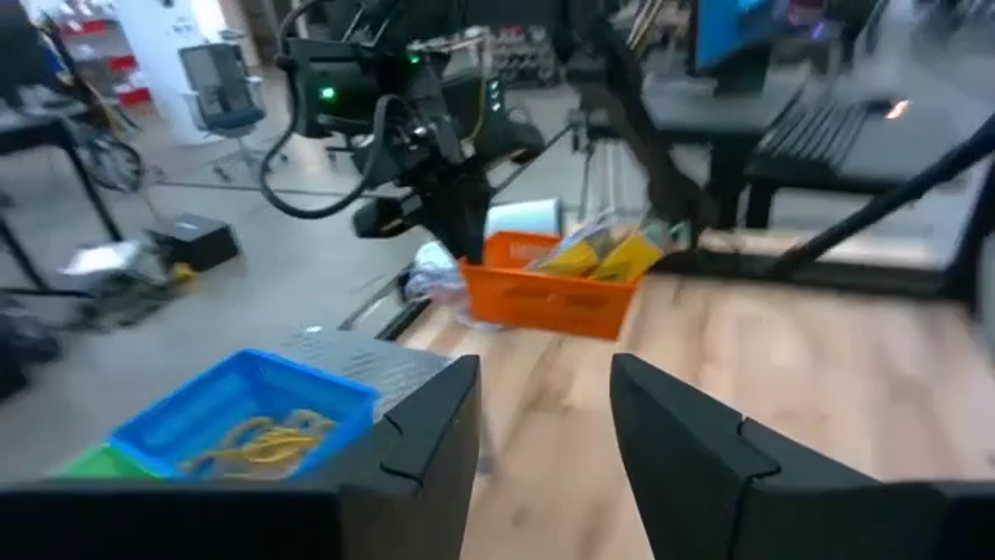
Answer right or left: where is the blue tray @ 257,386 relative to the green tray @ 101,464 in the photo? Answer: Right
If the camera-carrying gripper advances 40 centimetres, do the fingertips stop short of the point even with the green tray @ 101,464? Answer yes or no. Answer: No
